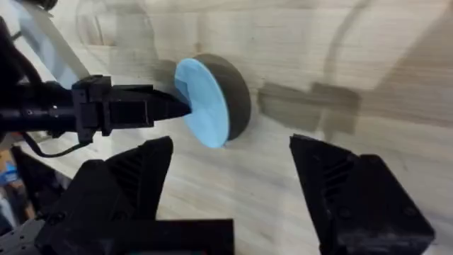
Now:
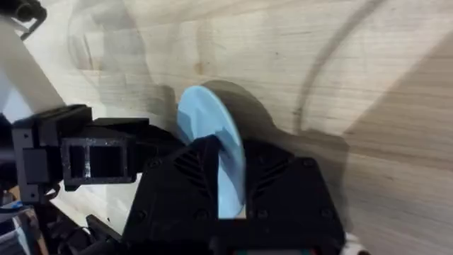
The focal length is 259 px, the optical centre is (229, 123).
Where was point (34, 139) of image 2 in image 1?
[87, 97]
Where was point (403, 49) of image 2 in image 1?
[325, 41]
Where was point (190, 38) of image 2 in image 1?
[190, 25]
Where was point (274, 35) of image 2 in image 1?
[251, 26]
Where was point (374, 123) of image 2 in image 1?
[310, 85]
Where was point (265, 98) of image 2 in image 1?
[245, 70]
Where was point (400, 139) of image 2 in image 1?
[324, 94]
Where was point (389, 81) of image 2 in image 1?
[318, 59]
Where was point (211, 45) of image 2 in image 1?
[207, 31]
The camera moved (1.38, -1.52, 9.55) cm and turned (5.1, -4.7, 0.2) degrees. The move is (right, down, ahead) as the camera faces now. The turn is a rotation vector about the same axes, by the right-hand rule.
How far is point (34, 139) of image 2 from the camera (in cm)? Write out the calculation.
In image 1: (87, 97)
Lens distortion: small
Corrected for the turn = (87, 97) rotated by (-5.1, 4.7, -0.2) degrees = (114, 121)
Parallax in x = 114 - 34 = 80 px
Pixels from centre = 114 - 229 = -115 px
Depth = (focal length * move right - pixels from centre * move ahead) / parallax = (259 * 1.38 - (-115) * 9.55) / 80 = (357.42 - (-1098.25)) / 80 = 1455.67 / 80 = 18.2 cm
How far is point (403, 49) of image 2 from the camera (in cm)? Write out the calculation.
In image 1: (325, 41)
Lens distortion: small
Corrected for the turn = (325, 41) rotated by (-5.1, 4.7, -0.2) degrees = (347, 63)
Parallax in x = 347 - 403 = -56 px
Pixels from centre = 347 - 229 = 118 px
Depth = (focal length * move right - pixels from centre * move ahead) / parallax = (259 * 1.38 - 118 * 9.55) / (-56) = (357.42 - 1126.9) / (-56) = -769.48 / (-56) = 13.7 cm
